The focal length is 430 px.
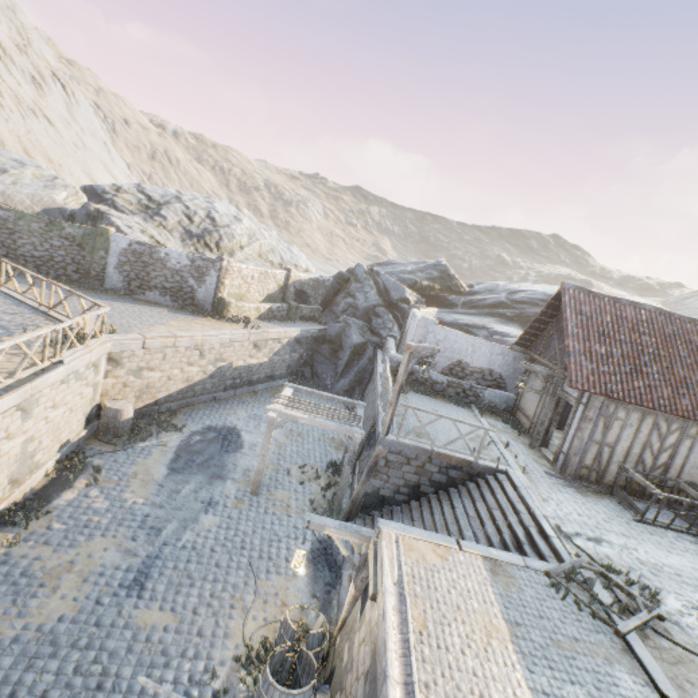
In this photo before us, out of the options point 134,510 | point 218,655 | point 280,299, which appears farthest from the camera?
point 280,299

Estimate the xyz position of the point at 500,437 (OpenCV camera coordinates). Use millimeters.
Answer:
(5734, 3337, 16142)

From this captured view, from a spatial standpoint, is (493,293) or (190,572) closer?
(190,572)

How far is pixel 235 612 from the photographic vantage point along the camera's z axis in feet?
32.1

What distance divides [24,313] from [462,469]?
645 inches

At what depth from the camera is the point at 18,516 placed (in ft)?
35.8

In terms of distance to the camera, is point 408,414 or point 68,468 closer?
point 68,468

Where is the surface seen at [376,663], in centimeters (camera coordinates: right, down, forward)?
(43, 484, 660)

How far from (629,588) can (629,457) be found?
5828 mm

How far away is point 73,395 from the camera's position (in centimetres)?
1350

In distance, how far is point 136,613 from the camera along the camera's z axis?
9150 mm

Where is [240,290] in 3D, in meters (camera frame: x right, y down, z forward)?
(-6.27, -3.39, 25.19)

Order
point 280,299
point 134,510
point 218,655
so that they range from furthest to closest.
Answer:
point 280,299
point 134,510
point 218,655

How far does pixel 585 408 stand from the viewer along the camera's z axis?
531 inches

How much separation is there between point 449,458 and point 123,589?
9070 mm

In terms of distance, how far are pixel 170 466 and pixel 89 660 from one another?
700 centimetres

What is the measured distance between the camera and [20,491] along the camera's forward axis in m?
11.4

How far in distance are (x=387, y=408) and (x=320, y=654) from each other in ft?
21.8

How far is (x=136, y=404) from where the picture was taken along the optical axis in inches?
678

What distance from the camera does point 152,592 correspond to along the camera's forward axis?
32.0 ft

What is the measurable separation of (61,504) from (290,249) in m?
30.5

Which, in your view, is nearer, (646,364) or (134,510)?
(134,510)

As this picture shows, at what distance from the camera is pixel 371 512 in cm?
1383
